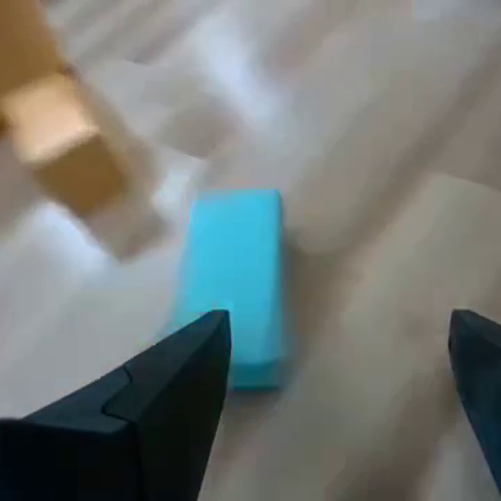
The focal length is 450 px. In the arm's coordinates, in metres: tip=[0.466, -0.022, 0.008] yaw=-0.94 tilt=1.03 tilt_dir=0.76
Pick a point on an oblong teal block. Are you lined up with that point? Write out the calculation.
Oblong teal block: pixel (234, 280)
Going straight down, the gripper lands at: (355, 366)
Offset right in the picture ≈ -0.030 m
Offset up in the picture ≈ 0.021 m
Picture right, in the arm's axes = (cos(yaw), sin(yaw)) = (cos(-0.94), sin(-0.94)) = (0.590, -0.808)
Picture up, in the arm's axes = (-sin(yaw), cos(yaw)) = (0.808, 0.590)
Move = offset right × picture right + offset up × picture up = -0.030 × (0.590, -0.808) + 0.021 × (0.808, 0.590) = (-0.001, 0.037) m
Goal = tip + move = (0.466, -0.022) + (-0.001, 0.037) = (0.465, 0.015) m
Length of the move = √((-0.001)² + 0.037²) = 0.037 m
Lined up (within 0.02 m)? 0.037 ≥ 0.02, so no
